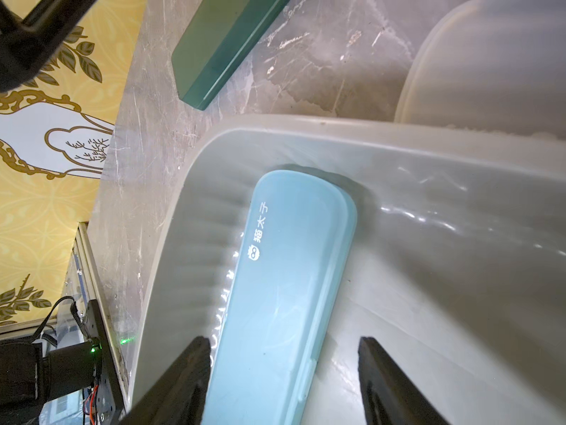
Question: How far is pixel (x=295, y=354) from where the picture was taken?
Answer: Approximately 14.8 centimeters

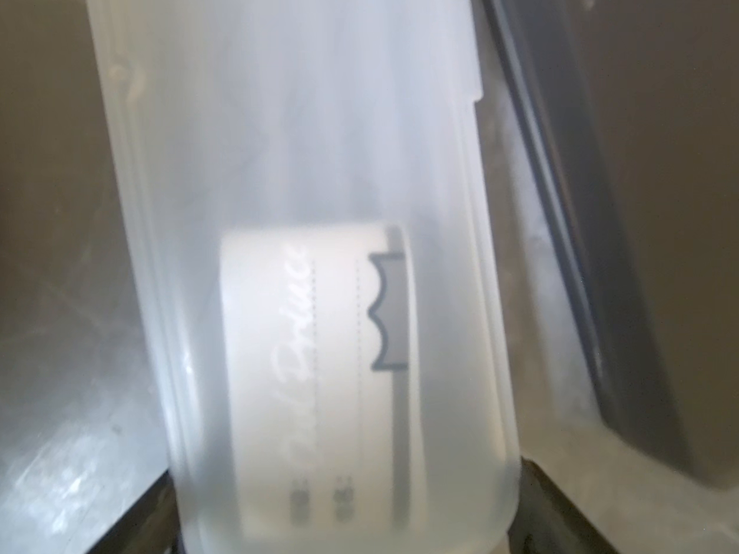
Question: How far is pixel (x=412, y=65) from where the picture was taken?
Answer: Approximately 9.4 centimeters

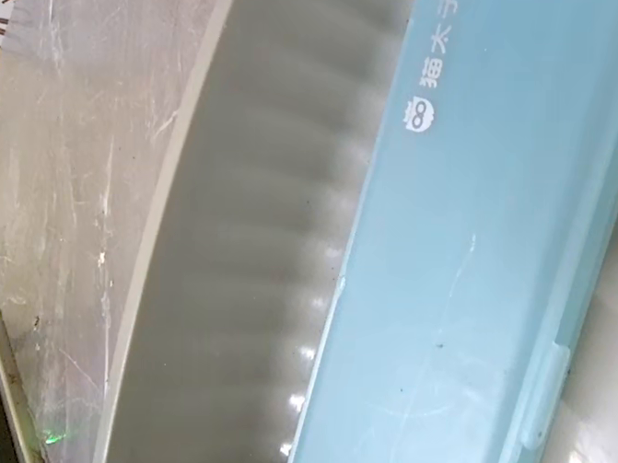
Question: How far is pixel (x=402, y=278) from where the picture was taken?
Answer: Approximately 18.2 centimeters

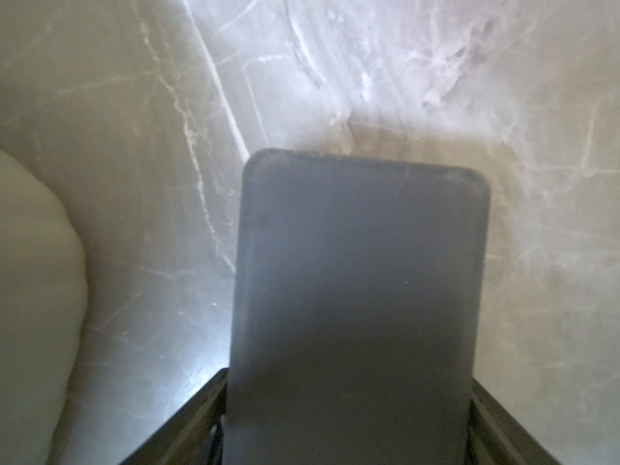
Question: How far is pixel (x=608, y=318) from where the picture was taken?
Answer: Approximately 8.3 centimeters

